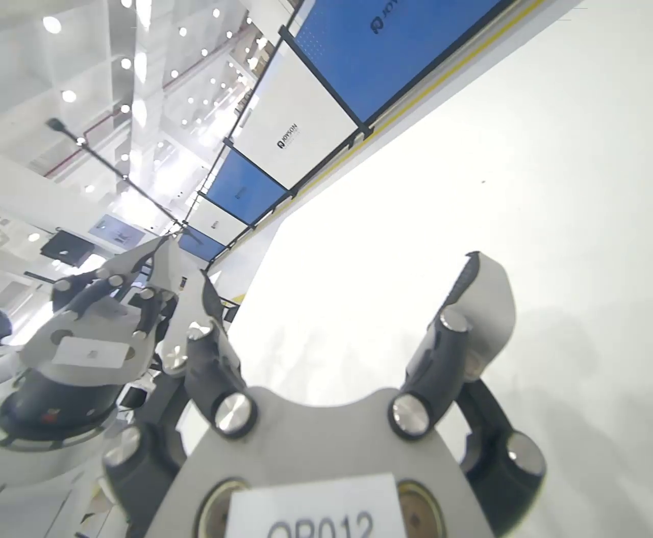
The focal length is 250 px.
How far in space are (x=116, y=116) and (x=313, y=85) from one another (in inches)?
196.47

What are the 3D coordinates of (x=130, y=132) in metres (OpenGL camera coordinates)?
(-4.249, 2.658, -4.813)

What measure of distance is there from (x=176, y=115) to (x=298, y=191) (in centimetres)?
387.8

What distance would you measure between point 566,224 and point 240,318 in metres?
0.547

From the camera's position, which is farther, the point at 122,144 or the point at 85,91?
the point at 122,144

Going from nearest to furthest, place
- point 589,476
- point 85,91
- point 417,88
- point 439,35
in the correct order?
1. point 589,476
2. point 439,35
3. point 417,88
4. point 85,91

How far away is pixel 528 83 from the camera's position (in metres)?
0.252

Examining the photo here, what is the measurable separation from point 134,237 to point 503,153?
19.700 feet

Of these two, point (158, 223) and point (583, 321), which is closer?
point (583, 321)

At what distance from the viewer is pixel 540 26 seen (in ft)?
3.955

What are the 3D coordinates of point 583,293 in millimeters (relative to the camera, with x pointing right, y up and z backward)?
(151, -21, -137)

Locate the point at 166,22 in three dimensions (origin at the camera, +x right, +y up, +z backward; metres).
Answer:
(-2.800, 4.005, -3.848)

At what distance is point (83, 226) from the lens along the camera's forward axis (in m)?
4.119

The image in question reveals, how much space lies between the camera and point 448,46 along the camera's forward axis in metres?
1.711

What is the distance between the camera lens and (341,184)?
514 millimetres

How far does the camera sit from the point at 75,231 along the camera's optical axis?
404.4cm

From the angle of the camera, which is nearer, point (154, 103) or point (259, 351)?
point (259, 351)

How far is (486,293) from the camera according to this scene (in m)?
0.079

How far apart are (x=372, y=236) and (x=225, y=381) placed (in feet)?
0.914

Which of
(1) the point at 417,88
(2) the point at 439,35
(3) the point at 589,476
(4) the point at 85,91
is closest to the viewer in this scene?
(3) the point at 589,476

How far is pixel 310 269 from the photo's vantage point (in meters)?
0.406

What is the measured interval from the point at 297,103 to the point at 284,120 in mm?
231

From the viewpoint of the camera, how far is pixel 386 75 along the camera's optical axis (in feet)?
6.338
